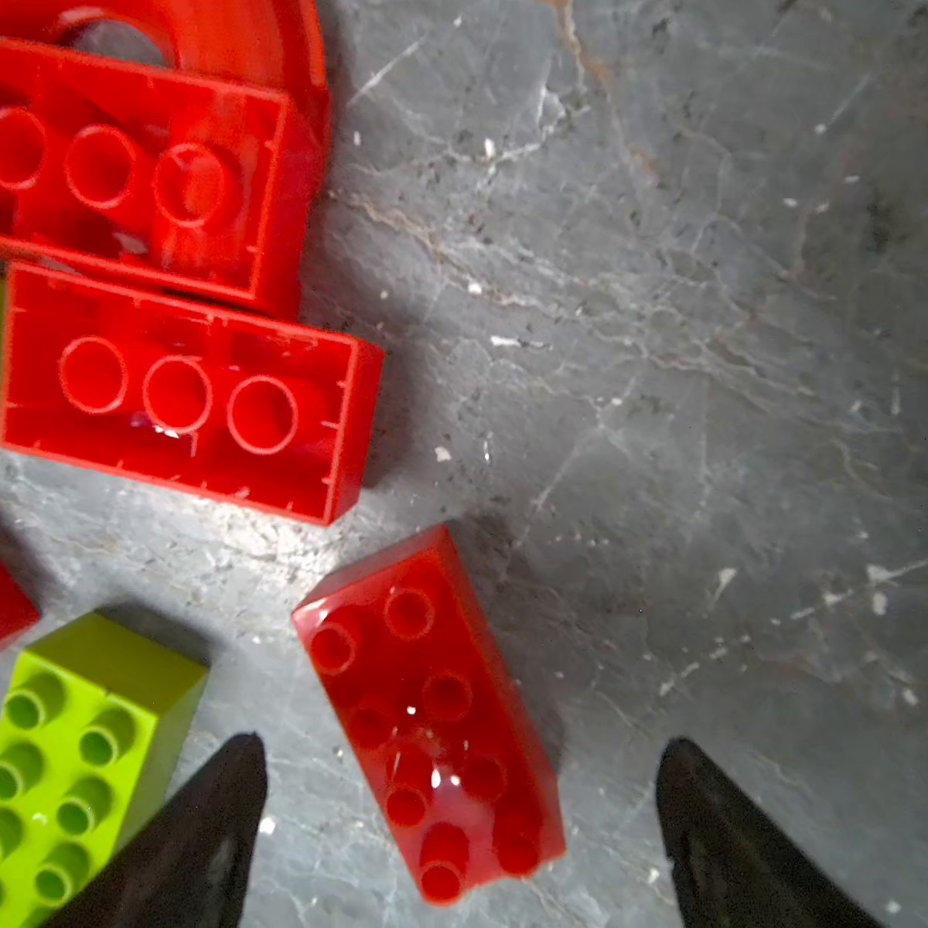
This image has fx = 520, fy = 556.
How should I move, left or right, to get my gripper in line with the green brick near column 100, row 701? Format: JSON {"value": "left"}
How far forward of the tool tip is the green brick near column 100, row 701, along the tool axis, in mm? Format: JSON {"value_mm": 13}
